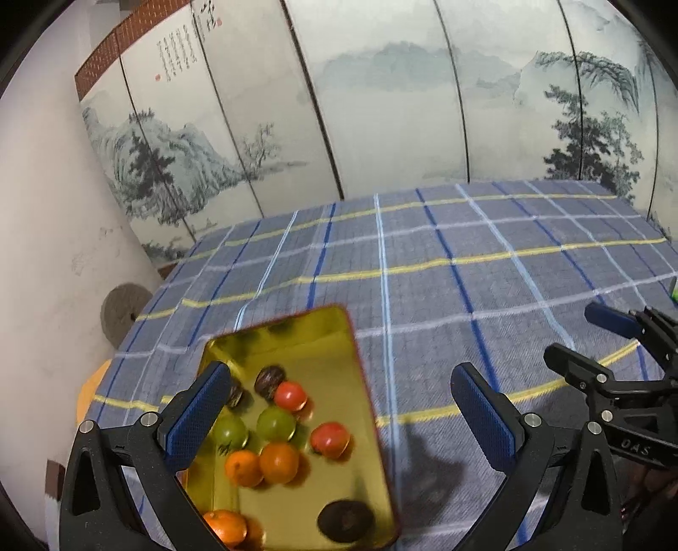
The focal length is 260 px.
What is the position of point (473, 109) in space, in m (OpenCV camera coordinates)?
(0.463, -0.614, 0.655)

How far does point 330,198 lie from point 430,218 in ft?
1.98

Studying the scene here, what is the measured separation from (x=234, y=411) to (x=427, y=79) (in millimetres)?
998

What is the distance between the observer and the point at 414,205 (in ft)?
1.72

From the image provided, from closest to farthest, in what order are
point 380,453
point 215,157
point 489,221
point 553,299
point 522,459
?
point 522,459, point 380,453, point 553,299, point 489,221, point 215,157

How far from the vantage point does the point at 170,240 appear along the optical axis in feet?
4.54

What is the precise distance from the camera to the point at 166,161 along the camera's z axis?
3.410 feet

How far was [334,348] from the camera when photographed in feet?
0.96

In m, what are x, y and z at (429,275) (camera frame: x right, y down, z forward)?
(0.126, -0.015, 0.348)

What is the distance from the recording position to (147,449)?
0.05 m

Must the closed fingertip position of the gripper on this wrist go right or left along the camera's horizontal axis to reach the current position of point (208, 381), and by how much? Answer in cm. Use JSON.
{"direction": "left", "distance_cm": 5.1}

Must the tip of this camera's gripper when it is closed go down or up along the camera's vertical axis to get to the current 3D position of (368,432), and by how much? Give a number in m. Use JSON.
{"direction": "down", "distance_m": 0.098}

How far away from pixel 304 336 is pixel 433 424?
17.5cm

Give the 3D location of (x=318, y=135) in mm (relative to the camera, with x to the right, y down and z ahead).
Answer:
(-75, -541, 817)

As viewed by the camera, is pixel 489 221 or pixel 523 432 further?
pixel 489 221

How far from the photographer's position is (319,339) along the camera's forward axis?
307 mm

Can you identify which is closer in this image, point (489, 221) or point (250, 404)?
point (250, 404)

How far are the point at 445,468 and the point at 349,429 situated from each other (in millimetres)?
96

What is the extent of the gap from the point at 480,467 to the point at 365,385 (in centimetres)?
12.6

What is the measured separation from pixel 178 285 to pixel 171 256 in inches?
47.59

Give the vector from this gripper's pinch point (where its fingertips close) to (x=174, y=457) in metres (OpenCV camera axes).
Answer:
(-0.050, 0.017, -0.076)

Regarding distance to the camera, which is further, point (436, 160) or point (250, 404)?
point (436, 160)

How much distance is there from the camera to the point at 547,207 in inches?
16.10

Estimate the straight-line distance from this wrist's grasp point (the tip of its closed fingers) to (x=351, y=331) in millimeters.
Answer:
116

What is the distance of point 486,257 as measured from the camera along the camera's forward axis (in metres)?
0.35

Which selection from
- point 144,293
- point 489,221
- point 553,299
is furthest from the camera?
point 144,293

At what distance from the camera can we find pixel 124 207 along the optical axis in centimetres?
121.4
